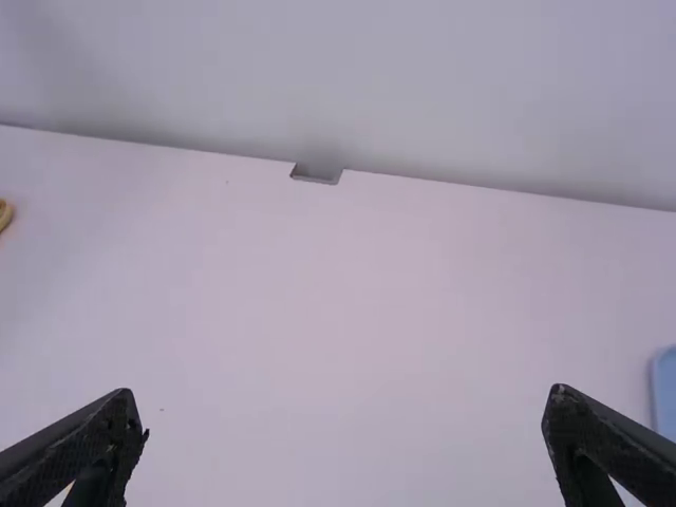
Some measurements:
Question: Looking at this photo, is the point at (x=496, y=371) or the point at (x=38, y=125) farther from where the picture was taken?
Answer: the point at (x=38, y=125)

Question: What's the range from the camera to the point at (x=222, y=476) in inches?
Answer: 12.9 in

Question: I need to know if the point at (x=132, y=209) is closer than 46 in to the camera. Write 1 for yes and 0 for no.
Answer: 1

